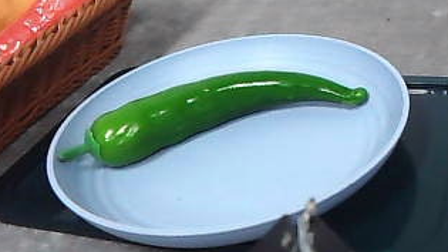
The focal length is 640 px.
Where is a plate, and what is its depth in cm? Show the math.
Position in the image: (216, 188)
Endpoints: (52, 186), (408, 97)
Apparent span = √((408 - 52)² + (186 - 97)²) = 367 px
True span ≈ 18.7 cm
Distance from the camera = focal length · true span / apparent span = 640 · 18.7 / 367 = 32.6 cm
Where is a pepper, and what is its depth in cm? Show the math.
Position in the image: (155, 123)
Endpoints: (80, 143), (328, 79)
Apparent span = √((328 - 80)² + (143 - 79)²) = 256 px
True span ≈ 14.8 cm
Distance from the camera = focal length · true span / apparent span = 640 · 14.8 / 256 = 37.0 cm
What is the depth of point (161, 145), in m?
0.376
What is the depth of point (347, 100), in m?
0.381
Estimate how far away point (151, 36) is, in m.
0.549
